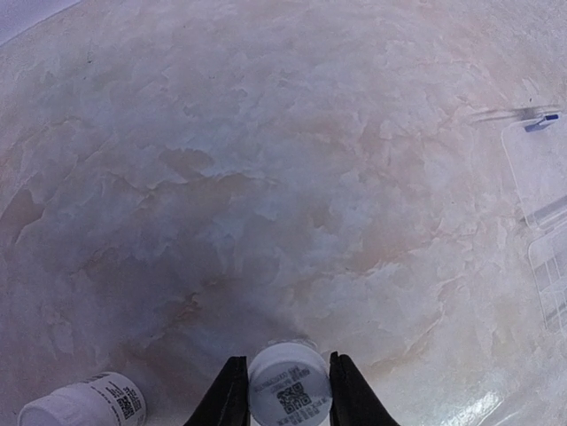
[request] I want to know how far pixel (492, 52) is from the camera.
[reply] Around 192mm.
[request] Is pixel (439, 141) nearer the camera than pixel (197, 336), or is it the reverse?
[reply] Closer: pixel (197, 336)
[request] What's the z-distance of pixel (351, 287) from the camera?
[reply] Estimated at 139mm.
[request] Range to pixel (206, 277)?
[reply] About 138mm.
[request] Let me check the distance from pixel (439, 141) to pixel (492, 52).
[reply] My estimate is 122mm.
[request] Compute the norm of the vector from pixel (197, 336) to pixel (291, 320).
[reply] I get 43mm.
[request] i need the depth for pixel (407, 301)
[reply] Roughly 138mm.
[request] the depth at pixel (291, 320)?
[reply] Close to 134mm.
